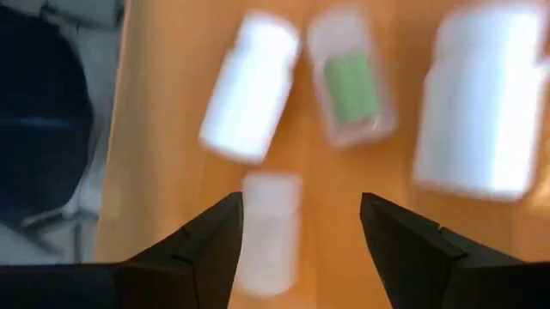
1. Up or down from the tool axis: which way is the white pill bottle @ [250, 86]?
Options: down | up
up
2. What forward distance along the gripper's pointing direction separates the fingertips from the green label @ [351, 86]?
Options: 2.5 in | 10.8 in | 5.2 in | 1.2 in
1.2 in
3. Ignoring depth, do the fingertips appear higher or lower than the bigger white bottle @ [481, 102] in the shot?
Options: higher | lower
lower
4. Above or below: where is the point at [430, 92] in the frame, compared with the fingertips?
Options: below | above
above
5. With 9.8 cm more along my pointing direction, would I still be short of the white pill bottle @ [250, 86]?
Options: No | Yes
No
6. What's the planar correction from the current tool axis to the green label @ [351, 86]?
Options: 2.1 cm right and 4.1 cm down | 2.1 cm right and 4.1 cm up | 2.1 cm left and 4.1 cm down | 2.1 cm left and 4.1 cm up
2.1 cm right and 4.1 cm up
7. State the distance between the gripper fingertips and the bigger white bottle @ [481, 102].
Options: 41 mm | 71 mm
71 mm
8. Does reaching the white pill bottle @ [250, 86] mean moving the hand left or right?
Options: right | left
left
